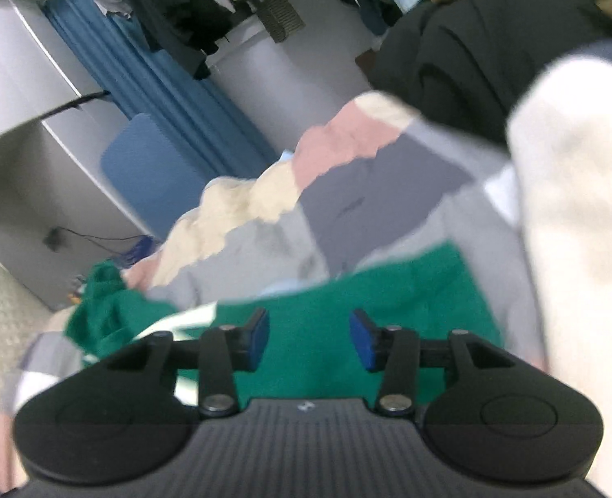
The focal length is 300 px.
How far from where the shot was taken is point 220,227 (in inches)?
19.02

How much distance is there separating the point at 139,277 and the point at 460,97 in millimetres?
726

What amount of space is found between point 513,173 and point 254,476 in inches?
10.91

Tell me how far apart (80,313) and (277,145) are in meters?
1.934

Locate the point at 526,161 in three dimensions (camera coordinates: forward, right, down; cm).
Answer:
(15.4, 14.6, -5.7)

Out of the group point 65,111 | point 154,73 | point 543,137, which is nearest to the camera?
point 543,137

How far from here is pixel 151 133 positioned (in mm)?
1099

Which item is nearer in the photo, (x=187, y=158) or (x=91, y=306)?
(x=91, y=306)

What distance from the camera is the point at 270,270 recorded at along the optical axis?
0.304 meters

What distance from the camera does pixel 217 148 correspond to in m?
1.843

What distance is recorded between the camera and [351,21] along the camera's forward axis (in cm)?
167.3

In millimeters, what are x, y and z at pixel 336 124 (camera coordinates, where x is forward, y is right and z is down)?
(474, 51, -209)

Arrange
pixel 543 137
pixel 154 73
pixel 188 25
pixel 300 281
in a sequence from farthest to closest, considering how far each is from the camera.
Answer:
pixel 154 73 > pixel 188 25 > pixel 300 281 > pixel 543 137

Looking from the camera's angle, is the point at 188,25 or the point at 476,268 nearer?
the point at 476,268

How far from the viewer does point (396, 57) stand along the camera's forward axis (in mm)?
379

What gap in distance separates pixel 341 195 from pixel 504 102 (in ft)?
0.679

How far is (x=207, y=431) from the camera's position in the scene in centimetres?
4.6

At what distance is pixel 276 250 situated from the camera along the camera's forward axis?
0.330 meters

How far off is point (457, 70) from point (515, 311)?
0.231m

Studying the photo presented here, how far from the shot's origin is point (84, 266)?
1.312m

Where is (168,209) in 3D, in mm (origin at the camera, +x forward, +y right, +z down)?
(1270, -628, -180)

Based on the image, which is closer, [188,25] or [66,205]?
[188,25]

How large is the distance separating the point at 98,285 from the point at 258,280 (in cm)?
38.1
